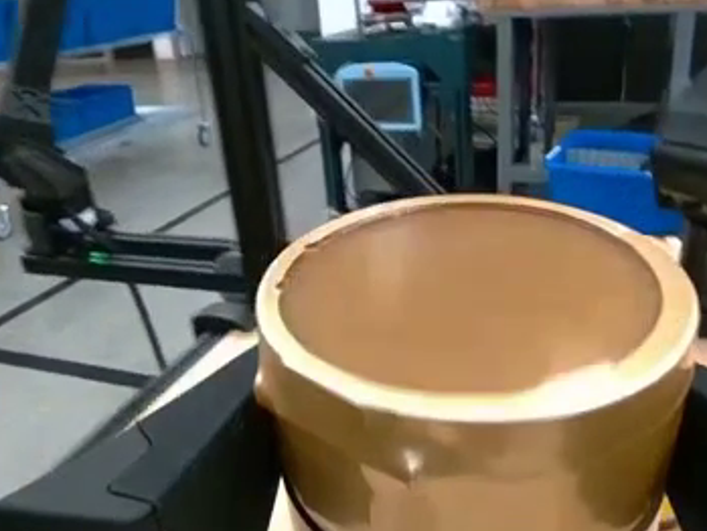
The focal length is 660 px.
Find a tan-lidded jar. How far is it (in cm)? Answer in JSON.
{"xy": [477, 319], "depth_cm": 11.5}
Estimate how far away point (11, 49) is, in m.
0.59
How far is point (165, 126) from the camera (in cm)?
509.7
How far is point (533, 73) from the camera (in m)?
3.05
